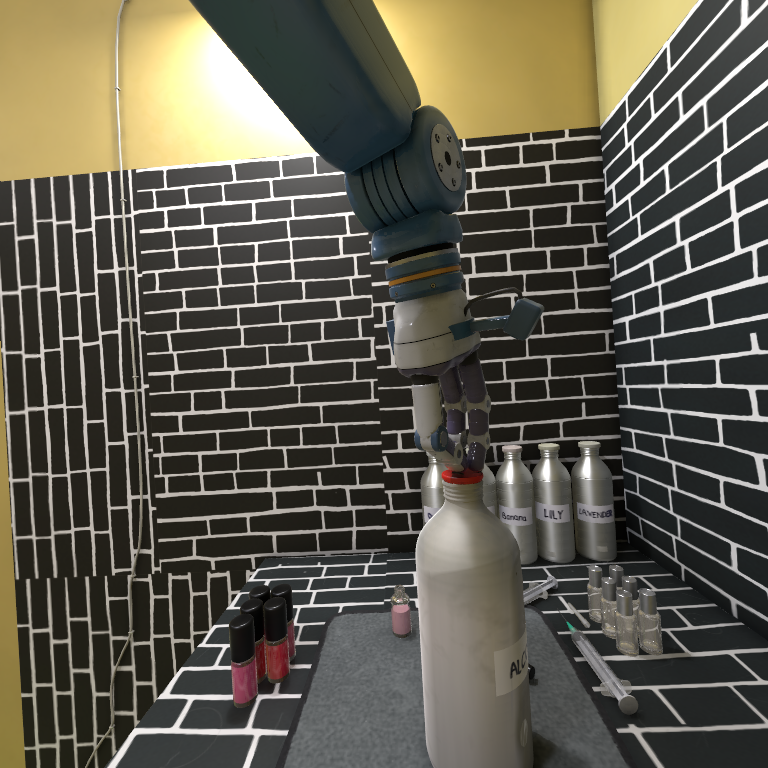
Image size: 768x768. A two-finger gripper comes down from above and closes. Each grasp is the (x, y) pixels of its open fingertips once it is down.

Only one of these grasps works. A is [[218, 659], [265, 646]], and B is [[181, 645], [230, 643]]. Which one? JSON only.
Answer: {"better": "A", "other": "finger_hits_object"}

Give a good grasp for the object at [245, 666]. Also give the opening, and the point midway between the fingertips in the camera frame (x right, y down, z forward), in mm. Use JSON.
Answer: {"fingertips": [[219, 655], [265, 640]], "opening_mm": 47, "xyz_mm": [-156, 292, 393]}

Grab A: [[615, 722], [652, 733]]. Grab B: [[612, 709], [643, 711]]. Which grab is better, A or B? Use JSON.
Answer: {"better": "B", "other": "misses"}

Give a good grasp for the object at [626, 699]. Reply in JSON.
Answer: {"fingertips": [[600, 711], [654, 708]]}

